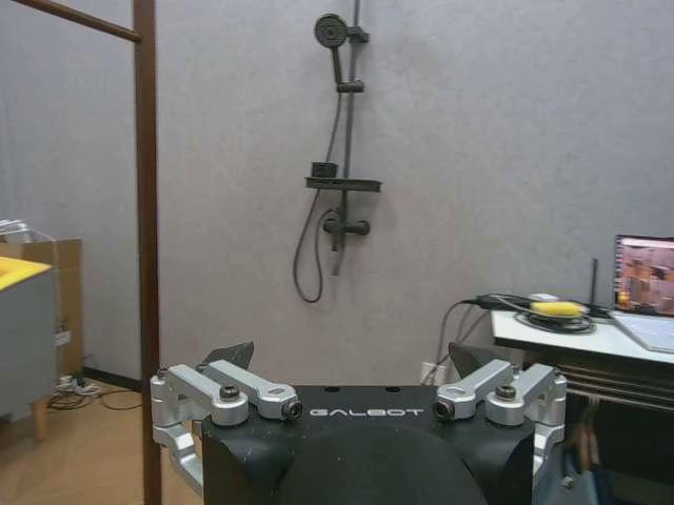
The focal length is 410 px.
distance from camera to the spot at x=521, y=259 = 1.47 m
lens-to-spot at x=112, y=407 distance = 1.92 m
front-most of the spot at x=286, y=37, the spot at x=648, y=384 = the spot at x=648, y=384
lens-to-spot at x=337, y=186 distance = 1.55 m
